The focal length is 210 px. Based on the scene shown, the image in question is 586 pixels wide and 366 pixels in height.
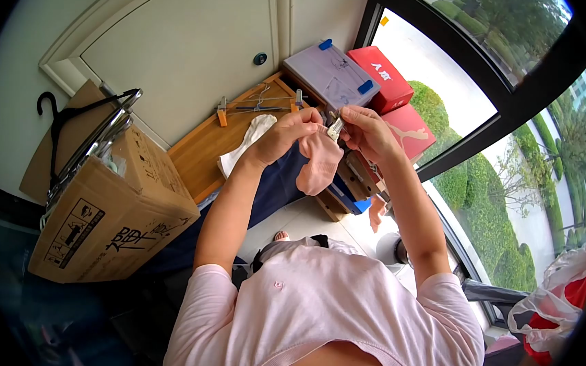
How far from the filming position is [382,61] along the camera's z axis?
2.329 feet

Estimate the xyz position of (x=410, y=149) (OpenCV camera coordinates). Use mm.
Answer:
(443, -123, 704)

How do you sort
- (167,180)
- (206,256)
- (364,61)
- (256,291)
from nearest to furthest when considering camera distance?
(256,291)
(206,256)
(167,180)
(364,61)

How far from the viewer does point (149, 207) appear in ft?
1.081

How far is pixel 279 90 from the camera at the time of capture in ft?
2.202

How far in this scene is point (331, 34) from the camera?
0.680 m

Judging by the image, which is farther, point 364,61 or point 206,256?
point 364,61

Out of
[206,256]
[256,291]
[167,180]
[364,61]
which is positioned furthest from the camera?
[364,61]

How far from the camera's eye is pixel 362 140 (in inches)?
13.50

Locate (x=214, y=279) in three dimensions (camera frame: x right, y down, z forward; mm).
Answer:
(-112, 139, 264)

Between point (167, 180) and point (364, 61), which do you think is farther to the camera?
point (364, 61)

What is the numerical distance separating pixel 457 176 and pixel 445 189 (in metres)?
0.477

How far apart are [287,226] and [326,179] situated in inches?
38.99

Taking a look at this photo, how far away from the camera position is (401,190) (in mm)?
315

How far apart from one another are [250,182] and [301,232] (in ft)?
3.329

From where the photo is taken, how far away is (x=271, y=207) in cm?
109.2

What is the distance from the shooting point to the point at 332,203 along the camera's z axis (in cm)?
122.6

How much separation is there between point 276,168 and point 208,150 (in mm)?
233

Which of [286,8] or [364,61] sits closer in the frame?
[286,8]

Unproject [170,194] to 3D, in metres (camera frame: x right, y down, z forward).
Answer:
(-0.270, 0.028, 0.411)

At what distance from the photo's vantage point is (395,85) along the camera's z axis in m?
0.688

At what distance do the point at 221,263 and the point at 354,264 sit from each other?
21.9cm

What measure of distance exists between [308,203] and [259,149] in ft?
3.355
